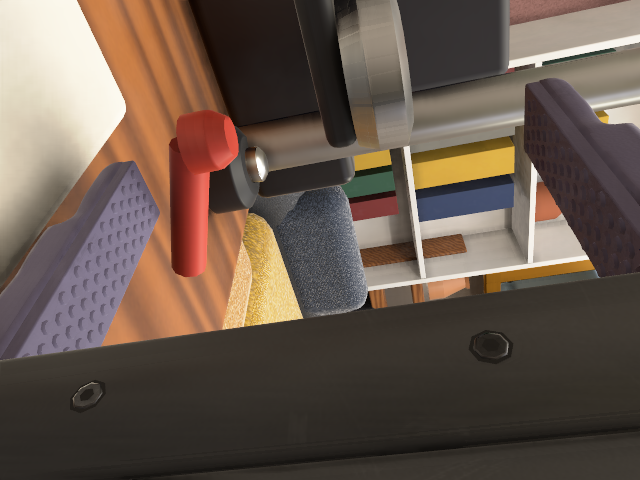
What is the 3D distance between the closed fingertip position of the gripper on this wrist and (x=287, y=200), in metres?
1.290

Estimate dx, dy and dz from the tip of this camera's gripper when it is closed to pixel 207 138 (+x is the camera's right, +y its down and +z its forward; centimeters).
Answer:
(-3.3, -0.3, -0.7)

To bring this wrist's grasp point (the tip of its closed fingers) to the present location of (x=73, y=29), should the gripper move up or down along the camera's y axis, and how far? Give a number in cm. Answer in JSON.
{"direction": "up", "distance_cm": 4.3}

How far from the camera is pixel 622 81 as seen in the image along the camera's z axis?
268 millimetres

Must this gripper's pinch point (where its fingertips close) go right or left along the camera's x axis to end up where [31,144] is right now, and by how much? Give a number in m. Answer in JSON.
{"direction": "left", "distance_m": 0.079}

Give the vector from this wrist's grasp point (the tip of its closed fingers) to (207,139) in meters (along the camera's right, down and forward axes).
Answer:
(-0.033, -0.003, -0.007)

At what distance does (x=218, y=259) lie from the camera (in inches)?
11.85

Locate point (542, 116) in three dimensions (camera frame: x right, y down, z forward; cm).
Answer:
(5.3, -2.9, 12.4)

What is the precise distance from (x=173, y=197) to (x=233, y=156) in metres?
0.025

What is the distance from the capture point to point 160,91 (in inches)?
10.13

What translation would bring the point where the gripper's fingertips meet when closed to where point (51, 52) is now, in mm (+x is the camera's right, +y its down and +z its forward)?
(-81, -31, 3)

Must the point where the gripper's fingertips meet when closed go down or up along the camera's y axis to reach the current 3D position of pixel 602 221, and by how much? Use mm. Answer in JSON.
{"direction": "down", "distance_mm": 22}

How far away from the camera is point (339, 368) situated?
6.1 centimetres

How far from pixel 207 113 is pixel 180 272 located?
59 millimetres

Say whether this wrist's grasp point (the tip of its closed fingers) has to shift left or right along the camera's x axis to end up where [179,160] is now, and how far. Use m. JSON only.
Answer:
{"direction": "left", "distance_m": 0.043}

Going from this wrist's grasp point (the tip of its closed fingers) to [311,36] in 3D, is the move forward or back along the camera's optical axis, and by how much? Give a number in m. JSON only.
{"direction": "back", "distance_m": 0.037}

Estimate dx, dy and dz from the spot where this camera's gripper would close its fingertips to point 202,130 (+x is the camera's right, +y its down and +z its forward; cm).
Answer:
(-3.4, -0.5, -0.7)

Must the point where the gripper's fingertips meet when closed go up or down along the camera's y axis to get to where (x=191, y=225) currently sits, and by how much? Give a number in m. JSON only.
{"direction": "down", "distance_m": 0.020}

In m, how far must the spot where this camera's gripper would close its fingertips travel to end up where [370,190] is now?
2.120
